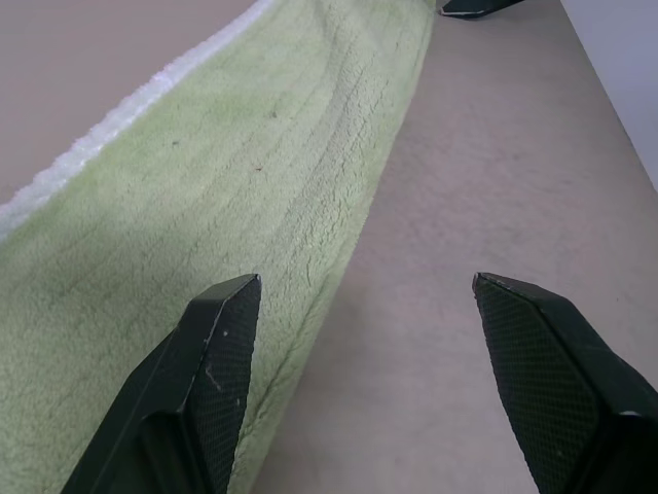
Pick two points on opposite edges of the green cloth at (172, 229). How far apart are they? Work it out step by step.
Real size ≈ 11.0 cm
Edges: (67, 185), (332, 297)
Apparent size = √((332 - 67)² + (297 - 185)²) = 288 px
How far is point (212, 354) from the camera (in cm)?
6.9
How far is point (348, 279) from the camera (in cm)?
16.7
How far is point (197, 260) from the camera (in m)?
0.14
